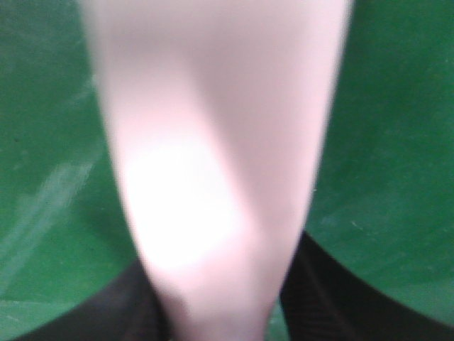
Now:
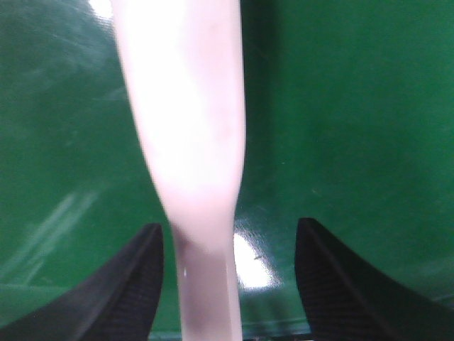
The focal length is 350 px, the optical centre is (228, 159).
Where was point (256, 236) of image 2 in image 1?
hidden
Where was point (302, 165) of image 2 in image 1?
[341, 192]
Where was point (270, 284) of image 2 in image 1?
hidden
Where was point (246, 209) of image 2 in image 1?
hidden
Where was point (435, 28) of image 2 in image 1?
out of view
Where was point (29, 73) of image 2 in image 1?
out of view
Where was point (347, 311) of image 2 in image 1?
on the gripper
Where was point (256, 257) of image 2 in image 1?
hidden
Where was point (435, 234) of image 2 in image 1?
out of view
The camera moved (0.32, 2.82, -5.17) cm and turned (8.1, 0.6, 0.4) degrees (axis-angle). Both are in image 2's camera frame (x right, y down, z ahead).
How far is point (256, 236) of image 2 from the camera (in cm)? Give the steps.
Match in image 1: hidden, so can't triangulate
Estimated depth: about 20.2 cm
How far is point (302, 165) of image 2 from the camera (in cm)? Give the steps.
Match in image 1: (341, 192)
Lens distortion: small
Corrected for the turn = (341, 192) rotated by (-8.1, -0.6, -0.4) degrees = (340, 242)
Shift in y = 242 - 165 = 77 px
Pixels from centre = 242 - 159 = 83 px
Depth = (focal length * move down - pixels from centre * move ahead) / shift = (350 * 2.82 - 83 * (-5.17)) / 77 = (987 - (-429.11)) / 77 = 1416.11 / 77 = 18.4 cm
